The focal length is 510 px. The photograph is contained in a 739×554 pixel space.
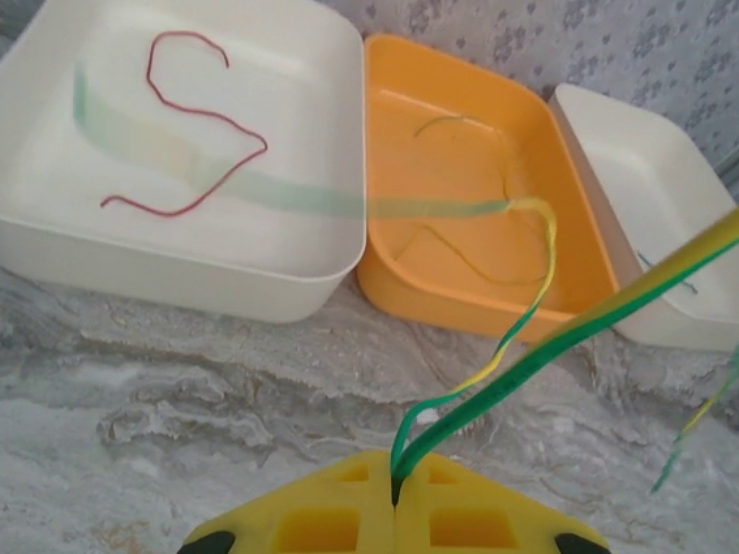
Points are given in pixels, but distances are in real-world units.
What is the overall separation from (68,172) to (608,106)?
25.29 inches

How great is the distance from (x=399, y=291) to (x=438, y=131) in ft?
1.005

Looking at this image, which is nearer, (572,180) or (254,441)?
(254,441)

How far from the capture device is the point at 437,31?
0.601 m

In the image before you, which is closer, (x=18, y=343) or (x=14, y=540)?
(x=14, y=540)

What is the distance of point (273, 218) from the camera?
447 mm

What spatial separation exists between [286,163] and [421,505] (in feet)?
1.479

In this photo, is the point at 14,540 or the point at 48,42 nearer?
the point at 14,540

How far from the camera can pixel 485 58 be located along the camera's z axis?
25.00 inches

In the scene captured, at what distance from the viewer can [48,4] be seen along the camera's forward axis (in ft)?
1.261

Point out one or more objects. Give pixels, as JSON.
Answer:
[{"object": "olive cable", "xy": [485, 273]}, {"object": "red cable", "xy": [179, 107]}]

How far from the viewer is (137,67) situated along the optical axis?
1.618ft

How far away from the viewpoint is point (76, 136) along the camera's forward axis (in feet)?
1.383

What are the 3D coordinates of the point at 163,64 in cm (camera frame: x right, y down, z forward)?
(-20.2, -20.8, 50.9)

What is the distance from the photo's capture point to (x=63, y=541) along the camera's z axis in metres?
0.269

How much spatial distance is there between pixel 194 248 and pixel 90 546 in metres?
0.211

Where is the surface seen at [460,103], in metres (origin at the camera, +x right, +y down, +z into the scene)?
(0.113, -0.214, 0.633)

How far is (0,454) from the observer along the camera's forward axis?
0.282m
